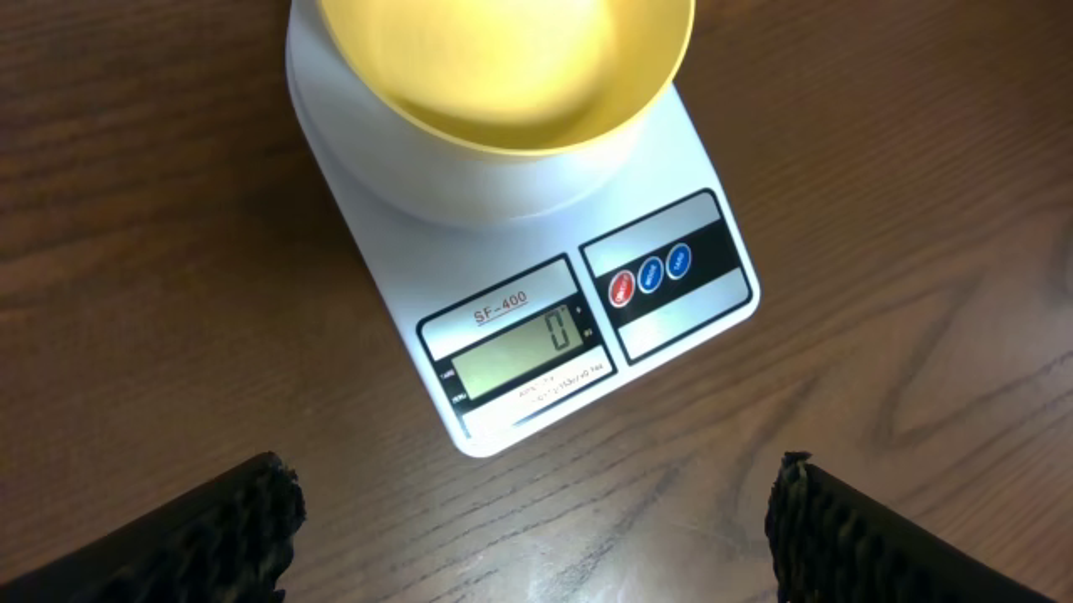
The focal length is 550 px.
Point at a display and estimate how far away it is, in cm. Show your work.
Location: (545, 337)
Endpoints: (462, 379), (574, 323)
Apparent size = sqrt((574 - 462)**2 + (379 - 323)**2) = 125 px
Actual size ~ 5.1 cm
Depth = focal length * actual size / apparent size = 550 * 5.1 / 125 = 22.4 cm
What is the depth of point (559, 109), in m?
0.209
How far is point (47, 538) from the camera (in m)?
0.200
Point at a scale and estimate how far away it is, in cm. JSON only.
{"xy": [560, 267], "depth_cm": 22.4}
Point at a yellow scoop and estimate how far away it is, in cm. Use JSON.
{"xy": [520, 76], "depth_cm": 20.7}
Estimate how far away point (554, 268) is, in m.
0.223
